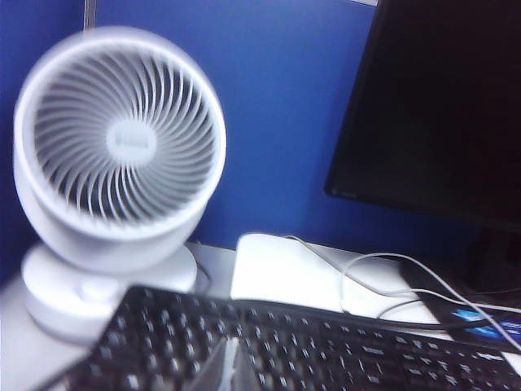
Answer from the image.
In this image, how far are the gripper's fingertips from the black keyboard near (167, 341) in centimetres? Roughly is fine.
28cm

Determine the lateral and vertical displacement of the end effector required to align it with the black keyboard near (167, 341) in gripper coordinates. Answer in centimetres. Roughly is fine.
left 9cm, down 21cm

